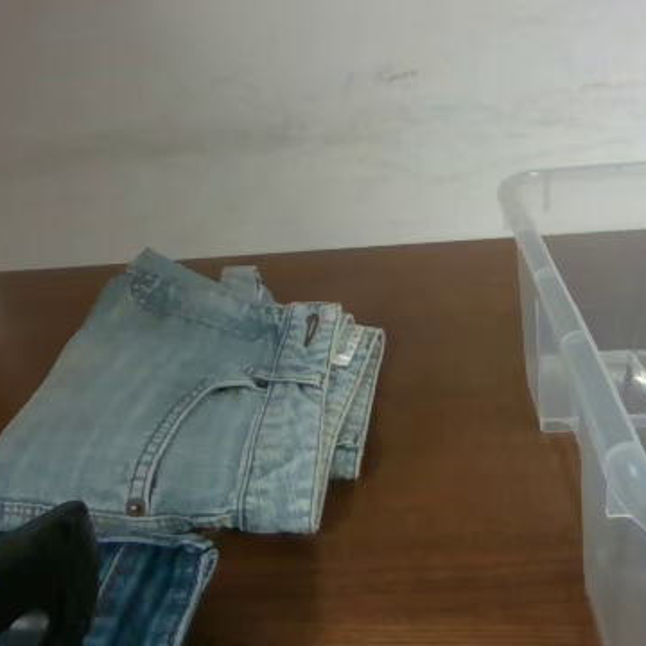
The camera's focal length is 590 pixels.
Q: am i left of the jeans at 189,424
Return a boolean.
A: False
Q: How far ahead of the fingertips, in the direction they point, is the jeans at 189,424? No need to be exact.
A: 20cm or so.
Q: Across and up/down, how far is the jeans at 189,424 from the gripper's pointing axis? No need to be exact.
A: It's 11cm left and 13cm down in the gripper's frame.
